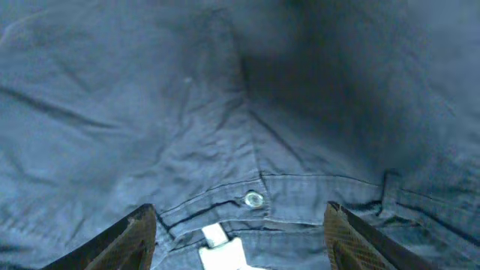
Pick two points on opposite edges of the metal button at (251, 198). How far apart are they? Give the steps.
Actual size ≈ 1.8 cm
Edge pixels: (245, 195), (263, 204)
Size in the image = √((263 - 245)² + (204 - 195)²) = 20 px
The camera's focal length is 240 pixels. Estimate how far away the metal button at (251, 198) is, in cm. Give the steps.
Distance = focal length · actual size / size in the image = 240 · 1.8 / 20 = 21.6 cm
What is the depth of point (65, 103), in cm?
22.4
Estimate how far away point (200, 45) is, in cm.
22.7
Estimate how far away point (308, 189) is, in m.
0.230
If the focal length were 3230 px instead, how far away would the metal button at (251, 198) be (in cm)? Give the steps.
Distance = focal length · actual size / size in the image = 3230 · 1.8 / 20 = 290.7 cm
